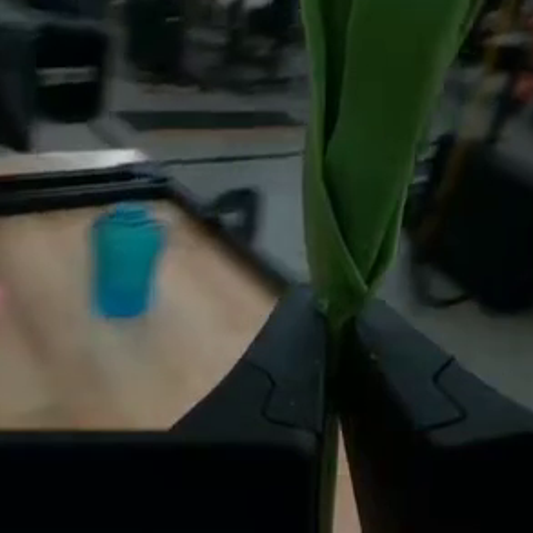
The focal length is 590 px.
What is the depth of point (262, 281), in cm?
64.6
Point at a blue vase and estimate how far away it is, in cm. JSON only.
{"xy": [126, 231], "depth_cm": 52.4}
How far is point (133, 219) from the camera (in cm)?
53.7
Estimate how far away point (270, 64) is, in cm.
523.1
